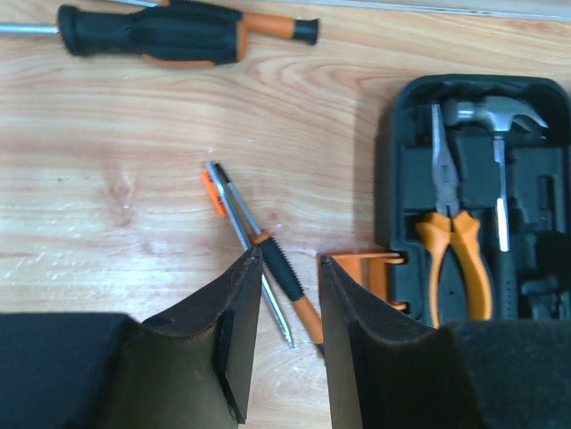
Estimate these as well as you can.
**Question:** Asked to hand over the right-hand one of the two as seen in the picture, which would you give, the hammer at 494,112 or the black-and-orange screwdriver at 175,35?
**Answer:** The hammer

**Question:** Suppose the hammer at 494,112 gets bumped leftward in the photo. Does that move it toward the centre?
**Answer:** Yes

